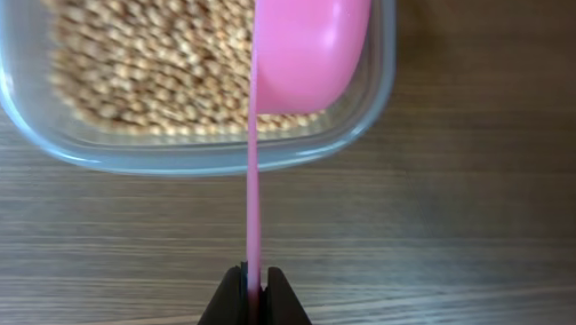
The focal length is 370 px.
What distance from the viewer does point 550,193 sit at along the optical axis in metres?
0.27

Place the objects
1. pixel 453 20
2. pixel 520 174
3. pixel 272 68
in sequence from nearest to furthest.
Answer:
pixel 272 68 < pixel 453 20 < pixel 520 174

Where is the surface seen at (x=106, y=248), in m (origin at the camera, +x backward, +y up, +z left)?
(-0.214, -0.052, 0.109)

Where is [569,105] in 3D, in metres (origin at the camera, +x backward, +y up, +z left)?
(-0.264, 0.039, -0.189)

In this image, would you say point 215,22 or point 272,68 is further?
point 215,22

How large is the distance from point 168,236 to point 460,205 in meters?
0.19

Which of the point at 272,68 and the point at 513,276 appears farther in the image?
the point at 513,276

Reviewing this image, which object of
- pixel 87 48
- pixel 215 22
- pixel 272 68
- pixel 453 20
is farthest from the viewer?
pixel 453 20

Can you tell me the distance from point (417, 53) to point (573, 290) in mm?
202

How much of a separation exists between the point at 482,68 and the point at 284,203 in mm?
156

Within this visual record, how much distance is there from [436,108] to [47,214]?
0.25 meters

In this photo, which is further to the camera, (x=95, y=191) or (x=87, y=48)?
(x=95, y=191)

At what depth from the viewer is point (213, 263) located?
0.23m

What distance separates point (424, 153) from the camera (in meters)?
0.25

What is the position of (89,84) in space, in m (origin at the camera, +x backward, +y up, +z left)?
(-0.167, 0.037, 0.094)

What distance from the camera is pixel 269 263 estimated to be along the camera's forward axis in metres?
0.23

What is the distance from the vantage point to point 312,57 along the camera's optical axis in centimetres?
10.5

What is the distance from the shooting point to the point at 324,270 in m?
0.24

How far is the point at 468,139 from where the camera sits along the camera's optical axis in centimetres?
25.3

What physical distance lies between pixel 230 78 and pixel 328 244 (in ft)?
0.40

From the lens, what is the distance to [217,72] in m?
0.19

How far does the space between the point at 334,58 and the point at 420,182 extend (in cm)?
16.5

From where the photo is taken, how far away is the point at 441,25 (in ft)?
0.79
